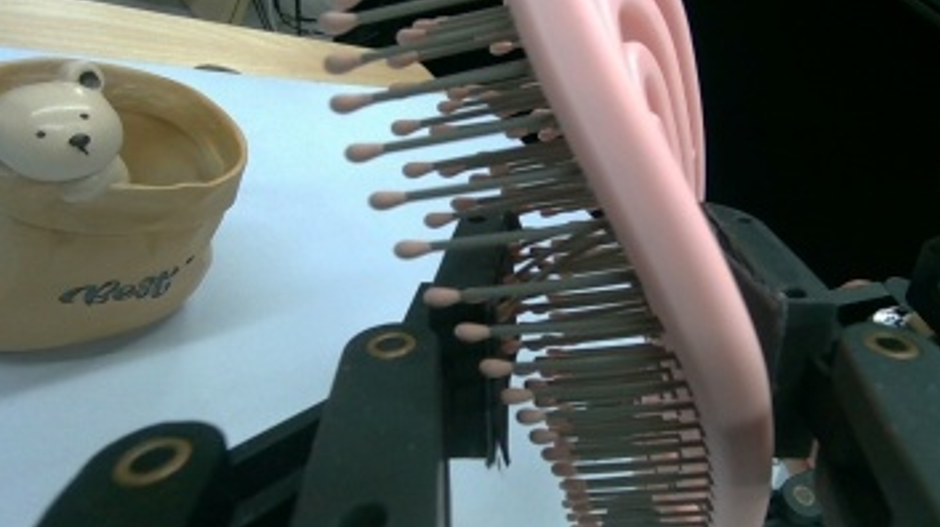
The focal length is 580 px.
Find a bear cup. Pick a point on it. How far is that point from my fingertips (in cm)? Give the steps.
Where the fingertips would meet: at (593, 256), depth ≈ 11.4 cm
Bear cup: at (99, 219), depth ≈ 17.2 cm
Ahead = object depth - fingertip depth = 17.2 - 11.4 = 5.8 cm
Right of the fingertips ≈ -14.3 cm
Down from the fingertips ≈ -0.7 cm
Distance = √(ahead² + right² + down²) = √(5.8² + (-14.3)² + (-0.7)²) = 15.4 cm
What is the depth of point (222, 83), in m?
0.37
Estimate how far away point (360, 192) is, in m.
0.37
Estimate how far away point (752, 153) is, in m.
1.13
